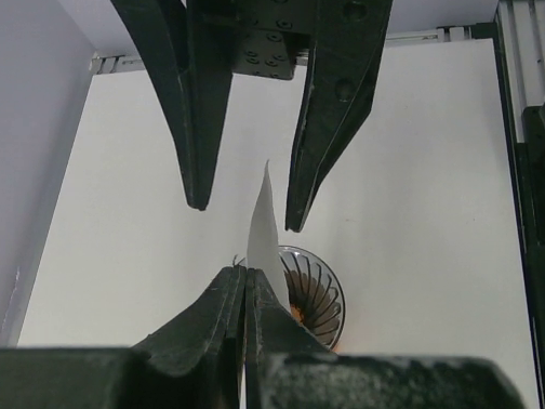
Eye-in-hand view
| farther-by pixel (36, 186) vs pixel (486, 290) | 19.0cm |
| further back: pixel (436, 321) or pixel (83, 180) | pixel (83, 180) |
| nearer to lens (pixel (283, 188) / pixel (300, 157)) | pixel (300, 157) |
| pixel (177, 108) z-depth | 18.4cm |
